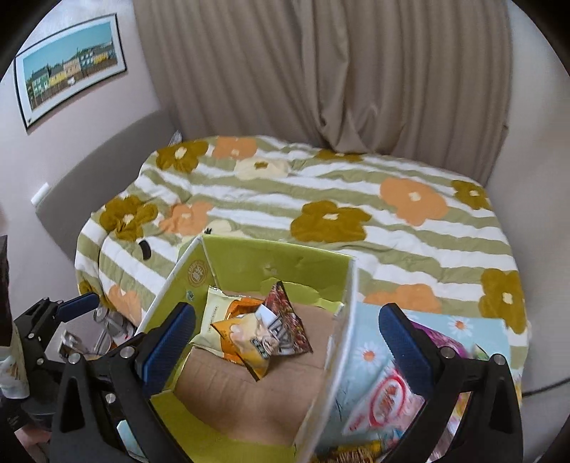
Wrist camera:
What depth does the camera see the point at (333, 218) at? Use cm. 72.7
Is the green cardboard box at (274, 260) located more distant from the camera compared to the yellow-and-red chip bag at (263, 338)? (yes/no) yes
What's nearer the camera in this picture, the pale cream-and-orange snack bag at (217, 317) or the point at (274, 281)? pale cream-and-orange snack bag at (217, 317)
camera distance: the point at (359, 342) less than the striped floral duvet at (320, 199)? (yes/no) yes
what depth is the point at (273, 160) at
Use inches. 40.7
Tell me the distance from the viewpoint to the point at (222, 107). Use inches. 44.5
